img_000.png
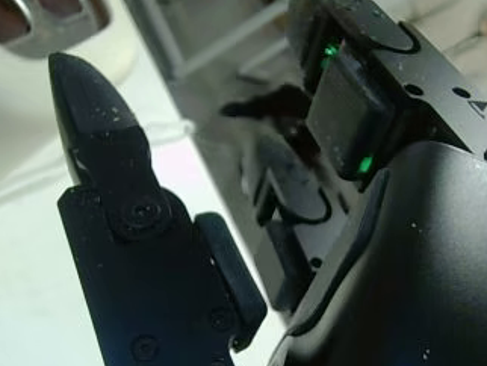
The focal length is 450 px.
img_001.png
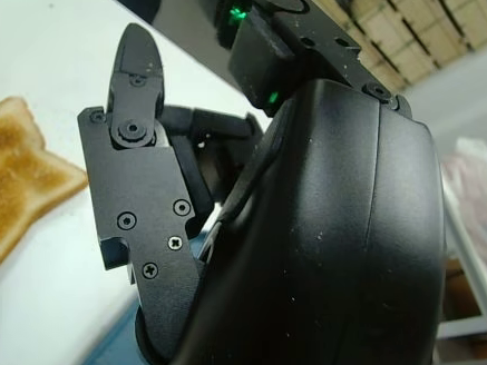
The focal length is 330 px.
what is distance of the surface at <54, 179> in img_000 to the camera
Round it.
0.37 m
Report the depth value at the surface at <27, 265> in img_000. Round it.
0.30 m
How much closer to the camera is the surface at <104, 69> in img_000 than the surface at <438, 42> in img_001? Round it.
2.66 m
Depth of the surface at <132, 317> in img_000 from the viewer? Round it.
0.07 m
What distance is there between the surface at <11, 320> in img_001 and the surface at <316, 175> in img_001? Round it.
0.21 m
